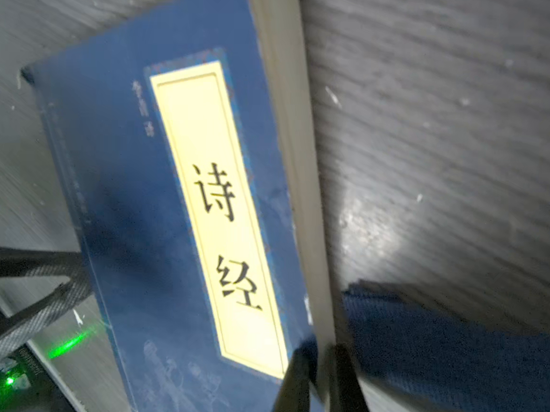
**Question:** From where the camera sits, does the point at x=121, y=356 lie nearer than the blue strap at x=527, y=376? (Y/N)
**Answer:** N.

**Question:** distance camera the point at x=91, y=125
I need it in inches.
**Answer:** Roughly 4.9 in.

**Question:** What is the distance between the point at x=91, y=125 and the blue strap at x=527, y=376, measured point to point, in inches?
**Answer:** Roughly 5.7 in.

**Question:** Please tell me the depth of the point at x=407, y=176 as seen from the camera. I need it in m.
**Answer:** Roughly 0.068 m.

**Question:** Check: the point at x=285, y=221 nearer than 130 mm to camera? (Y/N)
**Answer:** Y.

